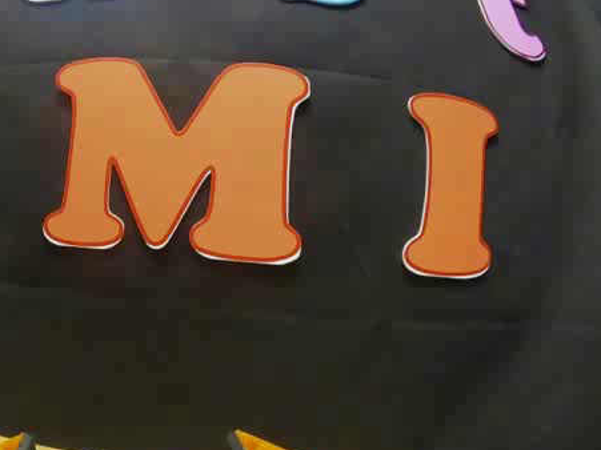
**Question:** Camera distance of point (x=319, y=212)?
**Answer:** 22.4 in

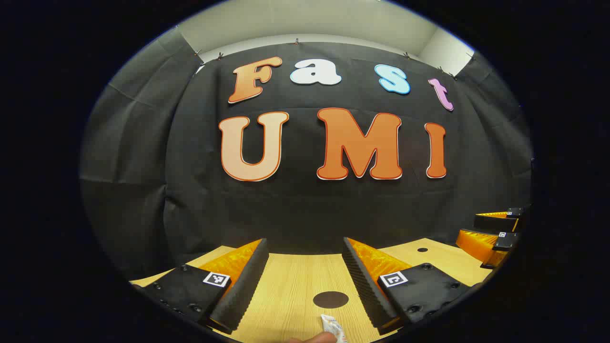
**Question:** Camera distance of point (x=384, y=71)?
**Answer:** 22.6 in

